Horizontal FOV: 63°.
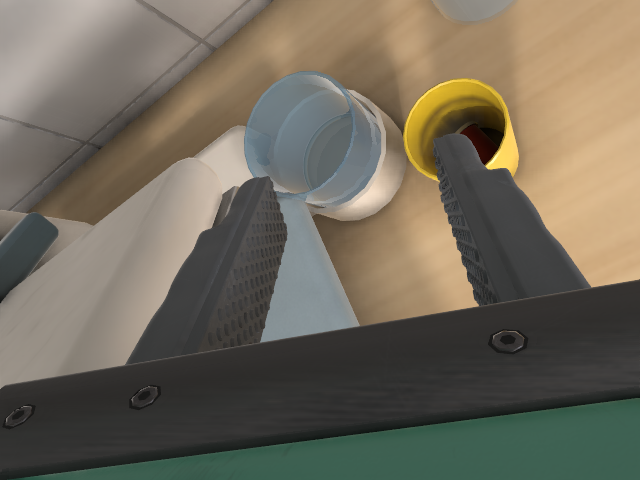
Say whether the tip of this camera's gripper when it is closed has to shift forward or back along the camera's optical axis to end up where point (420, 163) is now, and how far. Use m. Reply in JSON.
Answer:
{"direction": "forward", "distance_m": 0.194}

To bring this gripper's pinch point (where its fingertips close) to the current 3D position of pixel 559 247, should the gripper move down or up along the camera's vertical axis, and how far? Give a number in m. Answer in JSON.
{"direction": "down", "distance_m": 0.019}

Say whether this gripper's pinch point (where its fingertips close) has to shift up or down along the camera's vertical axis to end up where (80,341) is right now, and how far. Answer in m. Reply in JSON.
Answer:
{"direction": "down", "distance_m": 0.056}

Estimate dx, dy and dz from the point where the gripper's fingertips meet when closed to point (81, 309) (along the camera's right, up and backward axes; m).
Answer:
(-0.113, -0.047, -0.037)

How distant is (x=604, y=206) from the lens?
15.34 inches

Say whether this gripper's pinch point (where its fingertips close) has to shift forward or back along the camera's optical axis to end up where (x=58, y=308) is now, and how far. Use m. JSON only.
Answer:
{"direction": "forward", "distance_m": 0.065}

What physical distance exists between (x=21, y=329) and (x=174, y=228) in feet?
0.31

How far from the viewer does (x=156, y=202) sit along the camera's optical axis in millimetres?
277

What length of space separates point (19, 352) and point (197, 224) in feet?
0.33

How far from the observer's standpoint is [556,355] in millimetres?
62

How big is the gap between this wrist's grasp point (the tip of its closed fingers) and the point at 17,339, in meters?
0.19

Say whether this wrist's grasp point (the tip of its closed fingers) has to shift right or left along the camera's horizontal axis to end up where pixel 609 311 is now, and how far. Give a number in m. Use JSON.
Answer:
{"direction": "right", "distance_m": 0.024}

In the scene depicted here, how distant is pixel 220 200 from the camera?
0.32 metres

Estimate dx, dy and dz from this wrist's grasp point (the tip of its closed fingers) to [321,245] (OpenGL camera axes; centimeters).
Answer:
(-1.2, -2.2, -21.8)

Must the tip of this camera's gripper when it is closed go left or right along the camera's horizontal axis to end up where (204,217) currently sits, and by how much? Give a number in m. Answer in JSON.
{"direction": "left", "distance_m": 0.076}

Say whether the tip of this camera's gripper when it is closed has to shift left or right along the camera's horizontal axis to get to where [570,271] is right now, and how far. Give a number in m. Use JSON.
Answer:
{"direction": "right", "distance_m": 0.031}

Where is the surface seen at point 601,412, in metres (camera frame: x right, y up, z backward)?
(0.029, -0.017, -0.053)

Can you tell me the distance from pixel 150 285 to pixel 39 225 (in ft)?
0.85

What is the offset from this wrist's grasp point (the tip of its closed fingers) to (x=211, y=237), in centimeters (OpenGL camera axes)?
(-4.3, -1.7, 3.7)

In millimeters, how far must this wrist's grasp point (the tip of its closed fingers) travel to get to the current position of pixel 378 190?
260
